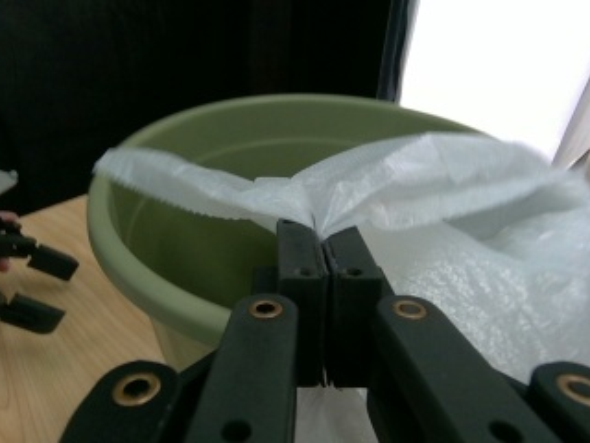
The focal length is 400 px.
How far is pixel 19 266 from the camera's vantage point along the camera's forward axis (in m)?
0.413

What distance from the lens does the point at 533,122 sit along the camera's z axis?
5.149 ft

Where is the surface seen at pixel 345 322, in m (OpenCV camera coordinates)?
(0.010, 0.020, 0.079)

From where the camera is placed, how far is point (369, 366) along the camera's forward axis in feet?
0.259

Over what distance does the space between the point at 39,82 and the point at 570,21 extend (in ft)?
5.481

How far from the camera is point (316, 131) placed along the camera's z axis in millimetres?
284

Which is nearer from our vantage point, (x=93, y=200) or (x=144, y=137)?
(x=93, y=200)

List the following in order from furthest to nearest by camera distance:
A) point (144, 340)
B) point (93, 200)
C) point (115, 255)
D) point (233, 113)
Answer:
1. point (144, 340)
2. point (233, 113)
3. point (93, 200)
4. point (115, 255)

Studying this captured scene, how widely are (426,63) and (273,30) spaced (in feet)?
2.327

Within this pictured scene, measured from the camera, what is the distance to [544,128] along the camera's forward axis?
155.4 cm

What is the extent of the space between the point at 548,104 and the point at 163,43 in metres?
1.383

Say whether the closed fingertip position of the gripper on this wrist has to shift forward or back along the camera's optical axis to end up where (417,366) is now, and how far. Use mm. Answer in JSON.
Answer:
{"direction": "back", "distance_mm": 56}

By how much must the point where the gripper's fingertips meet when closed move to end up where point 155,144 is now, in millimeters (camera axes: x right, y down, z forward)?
(-82, -49, 108)

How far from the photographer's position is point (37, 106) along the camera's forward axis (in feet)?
3.475

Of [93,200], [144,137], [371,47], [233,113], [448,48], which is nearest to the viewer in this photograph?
[93,200]

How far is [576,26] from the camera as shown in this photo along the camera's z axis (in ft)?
4.516

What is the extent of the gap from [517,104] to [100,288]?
167.1 centimetres

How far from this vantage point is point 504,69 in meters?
1.564

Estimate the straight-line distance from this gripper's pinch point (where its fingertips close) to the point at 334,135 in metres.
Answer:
0.186

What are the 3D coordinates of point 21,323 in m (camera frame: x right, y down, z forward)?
(-0.210, 0.079, 0.297)

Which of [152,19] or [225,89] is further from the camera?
[225,89]

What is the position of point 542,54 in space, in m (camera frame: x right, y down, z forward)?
(0.887, -0.598, 1.466)

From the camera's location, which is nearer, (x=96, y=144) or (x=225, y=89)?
(x=96, y=144)

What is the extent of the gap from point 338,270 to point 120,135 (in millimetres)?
1346

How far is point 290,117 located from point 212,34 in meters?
1.212

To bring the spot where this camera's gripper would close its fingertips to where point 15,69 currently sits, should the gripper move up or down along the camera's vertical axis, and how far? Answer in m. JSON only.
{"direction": "up", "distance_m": 0.395}

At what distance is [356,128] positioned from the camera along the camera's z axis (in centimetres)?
28.0
